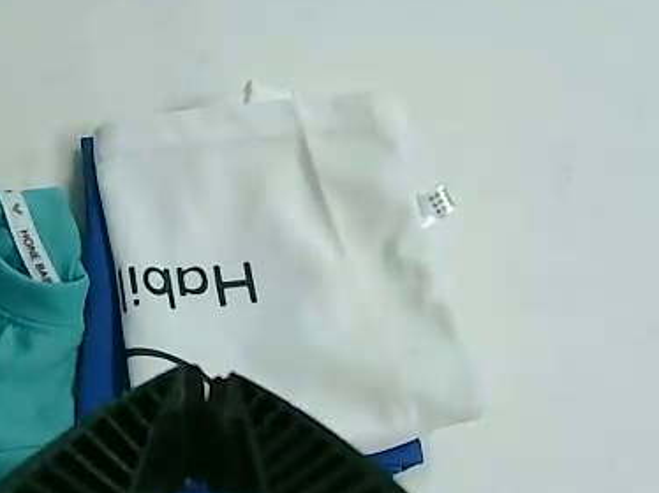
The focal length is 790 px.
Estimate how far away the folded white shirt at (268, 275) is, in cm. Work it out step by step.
Physical size: about 13.4 cm
Edges: (118, 301), (426, 249)
Size in the image = sqrt((426 - 118)^2 + (301 - 249)^2) = 312 px
Depth = focal length * physical size / size in the image = 790 * 13.4 / 312 = 33.9 cm
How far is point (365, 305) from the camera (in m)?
0.338
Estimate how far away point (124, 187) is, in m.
0.344
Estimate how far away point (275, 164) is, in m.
0.352
